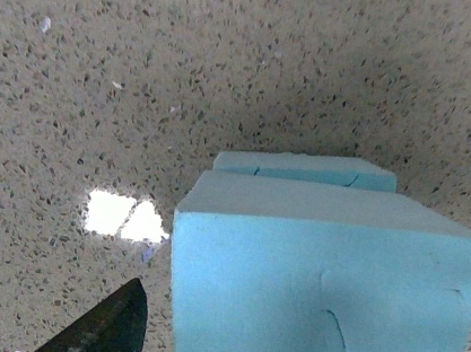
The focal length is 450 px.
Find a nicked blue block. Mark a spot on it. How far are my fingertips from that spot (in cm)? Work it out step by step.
Where the fingertips would meet: at (336, 298), depth ≈ 10.2 cm
Nicked blue block: at (325, 299), depth ≈ 8.5 cm
Forward = object depth - fingertip depth = 8.5 - 10.2 = -1.7 cm
Right of the fingertips ≈ -0.4 cm
Down from the fingertips ≈ -0.3 cm
Straight-line distance = √(forward² + right² + down²) = √((-1.7)² + (-0.4)² + (-0.3)²) = 1.8 cm
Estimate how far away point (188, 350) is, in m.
0.08
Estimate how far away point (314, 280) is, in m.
0.08
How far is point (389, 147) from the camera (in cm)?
19.8
